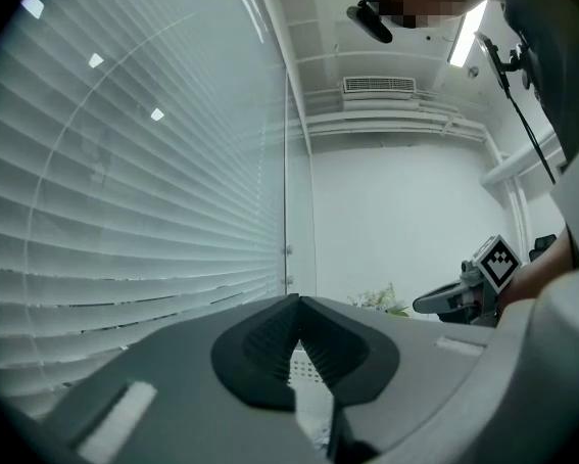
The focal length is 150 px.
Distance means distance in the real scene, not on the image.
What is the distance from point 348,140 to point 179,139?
2.51m

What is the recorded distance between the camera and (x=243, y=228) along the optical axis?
0.34 metres

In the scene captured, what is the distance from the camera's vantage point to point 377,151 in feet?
6.22

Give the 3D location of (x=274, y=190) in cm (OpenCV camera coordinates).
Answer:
(-5.3, -14.1, 51.1)

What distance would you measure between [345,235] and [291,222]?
1219 mm

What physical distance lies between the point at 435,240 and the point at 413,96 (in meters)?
1.98

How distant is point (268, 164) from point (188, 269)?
1.322 feet

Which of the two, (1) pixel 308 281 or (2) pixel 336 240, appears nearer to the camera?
(1) pixel 308 281

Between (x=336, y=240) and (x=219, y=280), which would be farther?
(x=336, y=240)

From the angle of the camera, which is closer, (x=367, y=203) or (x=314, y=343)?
(x=314, y=343)

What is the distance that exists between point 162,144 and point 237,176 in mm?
178

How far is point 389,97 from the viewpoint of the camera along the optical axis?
1.27 m

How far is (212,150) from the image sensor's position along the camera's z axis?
0.796 feet

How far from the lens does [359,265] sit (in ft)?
5.41

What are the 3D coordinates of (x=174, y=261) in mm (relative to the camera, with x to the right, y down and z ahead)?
(-148, 39, 174)

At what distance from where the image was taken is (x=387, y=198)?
1.73m

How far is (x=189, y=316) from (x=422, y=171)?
2.70 meters

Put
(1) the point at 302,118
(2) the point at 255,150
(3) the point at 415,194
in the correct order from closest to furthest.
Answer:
(2) the point at 255,150, (1) the point at 302,118, (3) the point at 415,194

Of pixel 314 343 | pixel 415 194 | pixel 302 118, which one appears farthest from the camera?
pixel 415 194

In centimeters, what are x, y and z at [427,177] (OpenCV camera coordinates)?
(194.6, -75.0, 163.1)

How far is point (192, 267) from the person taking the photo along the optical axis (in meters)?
0.20

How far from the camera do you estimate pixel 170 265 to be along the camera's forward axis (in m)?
0.17

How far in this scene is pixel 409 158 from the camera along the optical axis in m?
1.74
